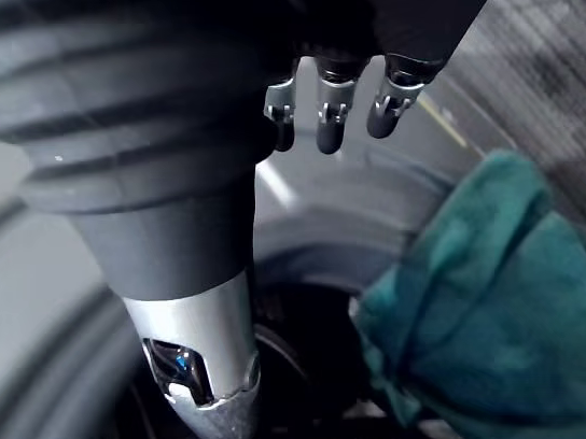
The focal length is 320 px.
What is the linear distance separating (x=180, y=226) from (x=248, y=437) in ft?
0.241

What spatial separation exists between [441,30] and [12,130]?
0.095 meters

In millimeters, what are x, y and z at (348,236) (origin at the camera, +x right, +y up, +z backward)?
(37, -11, -219)

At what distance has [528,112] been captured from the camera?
0.418 metres

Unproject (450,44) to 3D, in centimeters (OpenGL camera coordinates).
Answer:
(4.4, 4.9, -9.4)

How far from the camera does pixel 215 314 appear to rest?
0.073m

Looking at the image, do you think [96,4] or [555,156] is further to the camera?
[555,156]

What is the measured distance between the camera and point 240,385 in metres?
0.083

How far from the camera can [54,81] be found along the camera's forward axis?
4.6 centimetres

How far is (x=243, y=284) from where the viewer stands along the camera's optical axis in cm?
8.0

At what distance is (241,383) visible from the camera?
0.083 meters

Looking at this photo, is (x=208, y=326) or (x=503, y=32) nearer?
(x=208, y=326)

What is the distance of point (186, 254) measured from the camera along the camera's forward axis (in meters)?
0.065

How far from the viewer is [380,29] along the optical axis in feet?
0.269

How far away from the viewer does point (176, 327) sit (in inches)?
2.76

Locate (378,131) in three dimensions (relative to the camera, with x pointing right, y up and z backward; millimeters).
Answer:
(44, 45, -170)

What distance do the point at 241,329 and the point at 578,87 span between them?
480 mm

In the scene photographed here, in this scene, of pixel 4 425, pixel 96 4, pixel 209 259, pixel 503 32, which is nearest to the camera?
pixel 96 4

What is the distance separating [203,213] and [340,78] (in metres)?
0.106

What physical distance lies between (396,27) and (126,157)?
0.070 metres

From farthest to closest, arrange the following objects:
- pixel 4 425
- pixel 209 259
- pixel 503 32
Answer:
pixel 503 32 → pixel 4 425 → pixel 209 259

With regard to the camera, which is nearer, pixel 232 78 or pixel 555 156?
pixel 232 78

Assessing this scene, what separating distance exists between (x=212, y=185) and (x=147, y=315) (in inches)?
1.28
